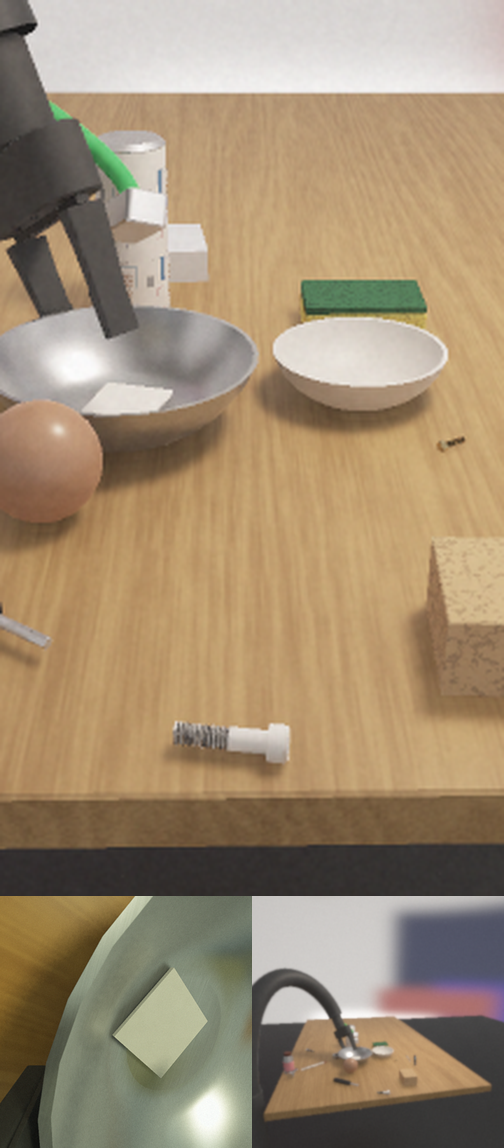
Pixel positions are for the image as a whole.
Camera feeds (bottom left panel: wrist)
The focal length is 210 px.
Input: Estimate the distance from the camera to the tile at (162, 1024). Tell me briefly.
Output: It's about 112 mm away.
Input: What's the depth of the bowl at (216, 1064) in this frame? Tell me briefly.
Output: 153 mm, roughly.
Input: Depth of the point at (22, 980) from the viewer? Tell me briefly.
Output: Approximately 80 mm.
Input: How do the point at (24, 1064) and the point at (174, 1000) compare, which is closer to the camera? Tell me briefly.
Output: Pretty sure it's the point at (24, 1064).
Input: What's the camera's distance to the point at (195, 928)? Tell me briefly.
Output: The depth is 94 mm.
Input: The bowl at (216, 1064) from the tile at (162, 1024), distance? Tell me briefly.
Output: Roughly 68 mm.
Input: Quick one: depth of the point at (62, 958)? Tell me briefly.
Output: Looks like 85 mm.
